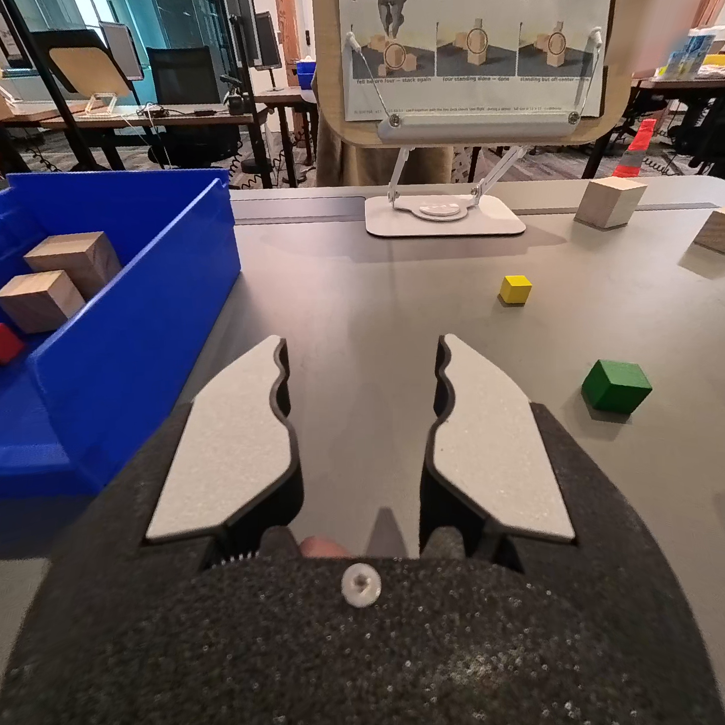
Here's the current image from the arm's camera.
Prompt: I'd like to know which is nearer the camera: pixel (29, 35) or pixel (58, 367).
[A] pixel (58, 367) [B] pixel (29, 35)
Response: [A]

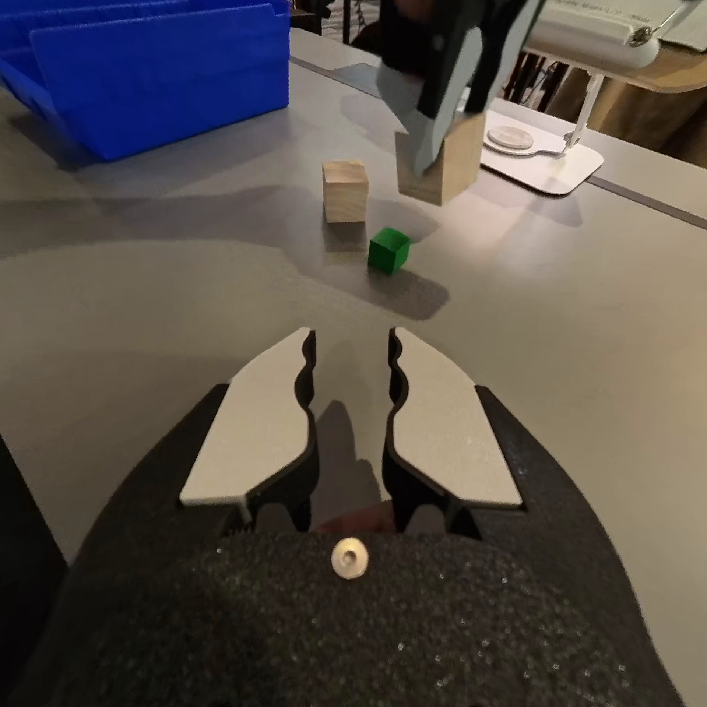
Prompt: I'd like to know which is nearer the camera: pixel (175, 394) or pixel (134, 224).
[A] pixel (175, 394) [B] pixel (134, 224)
Response: [A]

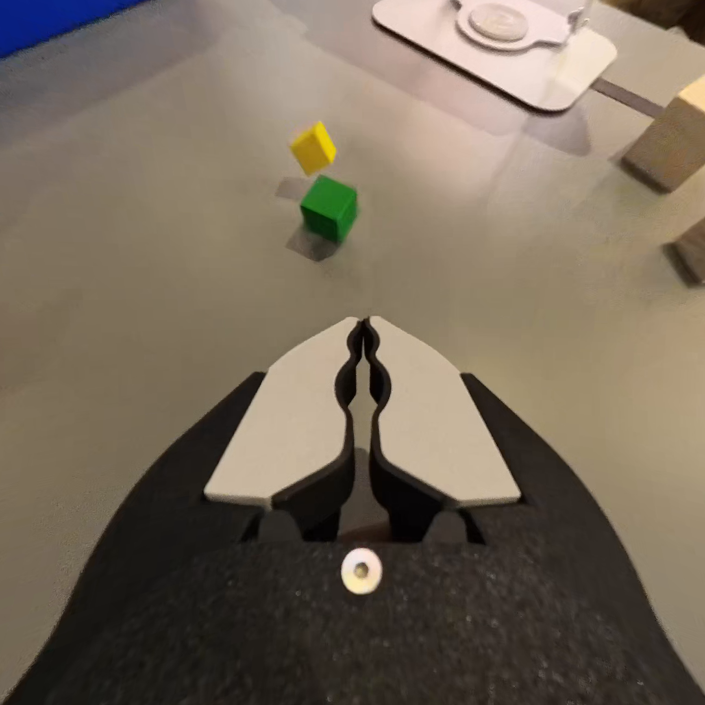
Prompt: I'd like to know which is nearer the camera: pixel (164, 357) or pixel (14, 214).
[A] pixel (164, 357) [B] pixel (14, 214)
Response: [A]

